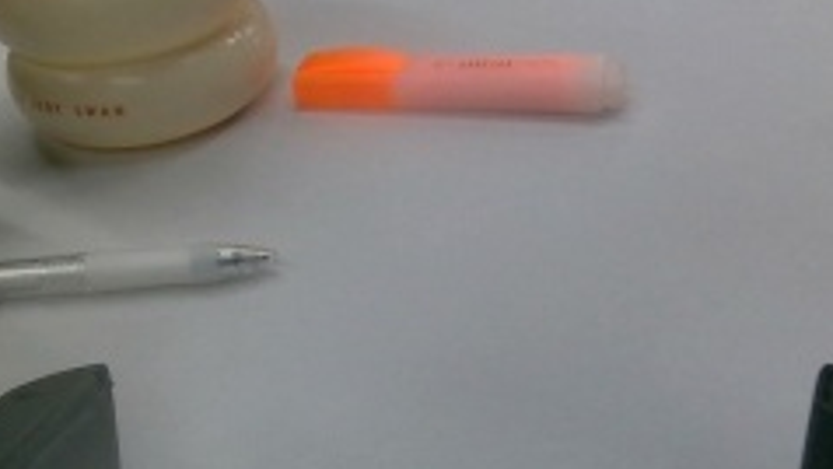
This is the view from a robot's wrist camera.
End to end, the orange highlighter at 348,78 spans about 0.118 meters.
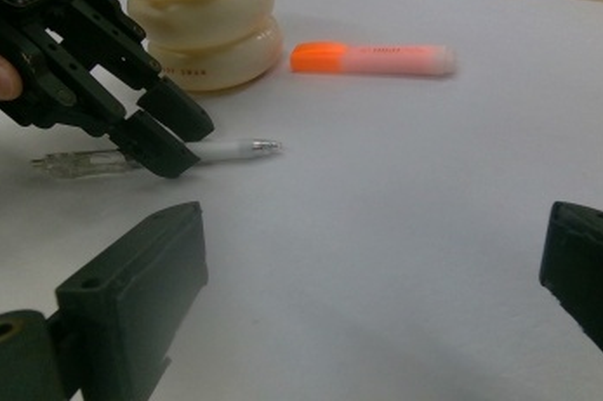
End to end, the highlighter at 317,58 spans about 0.118 meters.
